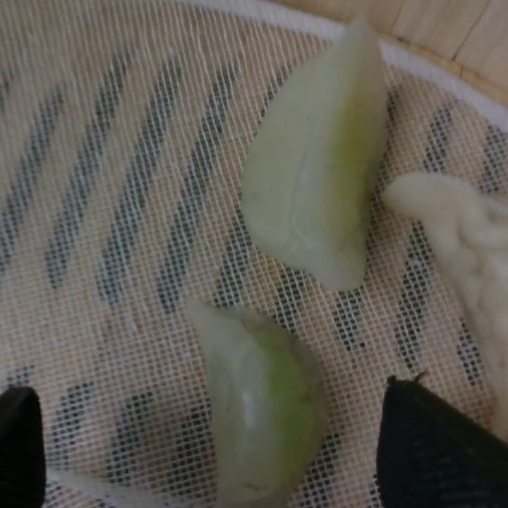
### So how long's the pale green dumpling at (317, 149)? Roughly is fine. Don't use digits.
fifty-one millimetres

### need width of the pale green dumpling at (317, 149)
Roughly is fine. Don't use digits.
twenty-nine millimetres

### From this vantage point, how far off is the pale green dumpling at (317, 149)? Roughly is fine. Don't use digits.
one hundred forty-one millimetres

